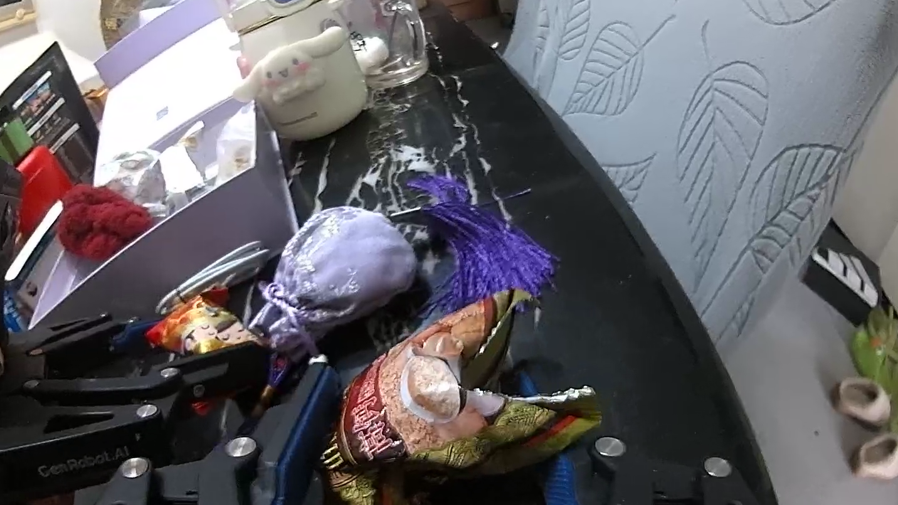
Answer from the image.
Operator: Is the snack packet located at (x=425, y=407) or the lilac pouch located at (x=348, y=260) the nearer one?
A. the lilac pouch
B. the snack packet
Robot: B
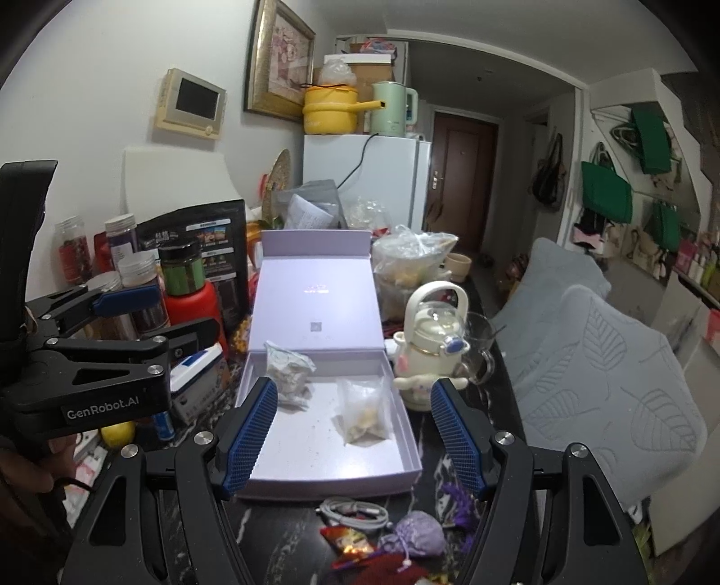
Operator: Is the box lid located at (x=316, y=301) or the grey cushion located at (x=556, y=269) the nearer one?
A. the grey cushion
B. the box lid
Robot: B
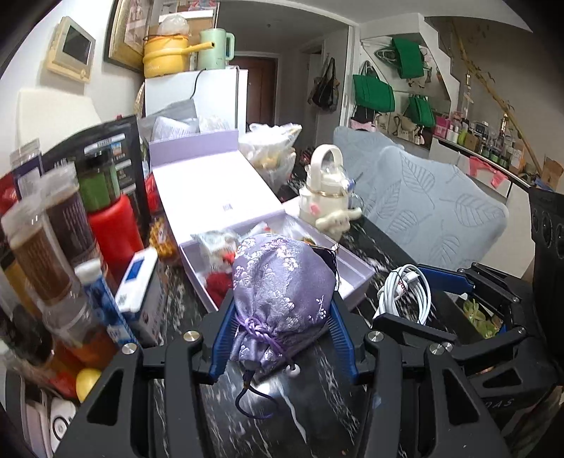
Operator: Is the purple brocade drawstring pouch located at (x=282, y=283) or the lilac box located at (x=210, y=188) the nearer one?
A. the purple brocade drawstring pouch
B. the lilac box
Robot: A
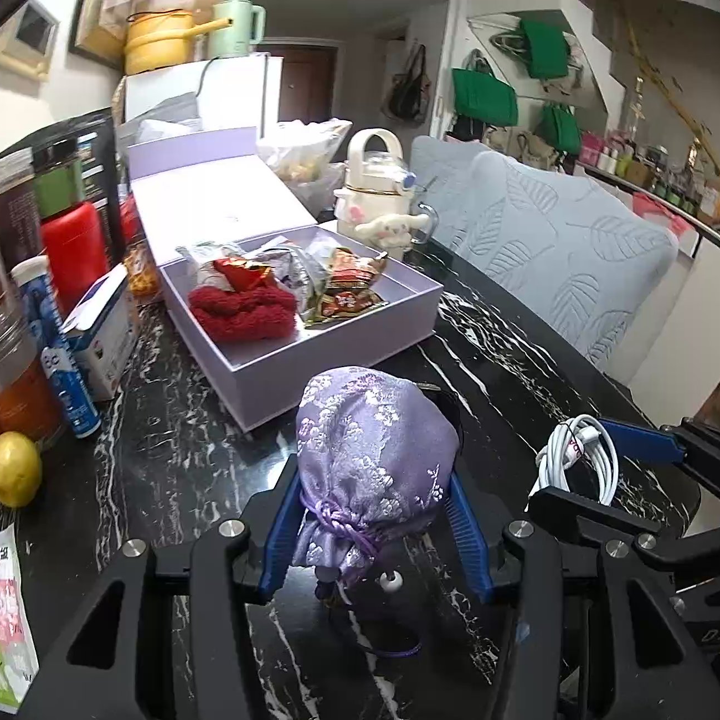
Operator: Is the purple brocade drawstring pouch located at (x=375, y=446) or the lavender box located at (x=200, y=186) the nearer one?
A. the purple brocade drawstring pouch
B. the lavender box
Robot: A
